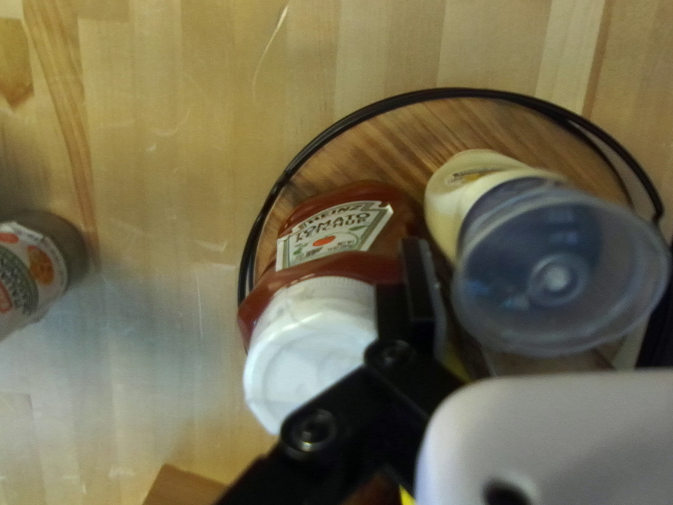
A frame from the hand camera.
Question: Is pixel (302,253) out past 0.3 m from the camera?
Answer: no

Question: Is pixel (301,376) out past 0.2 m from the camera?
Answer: no

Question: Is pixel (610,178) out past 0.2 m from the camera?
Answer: yes

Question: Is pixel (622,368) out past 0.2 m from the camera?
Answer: yes

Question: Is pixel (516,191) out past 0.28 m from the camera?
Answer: no

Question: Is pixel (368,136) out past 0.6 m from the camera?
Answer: no

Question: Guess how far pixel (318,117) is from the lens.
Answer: 0.303 m

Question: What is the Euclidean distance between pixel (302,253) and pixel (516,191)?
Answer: 0.082 m

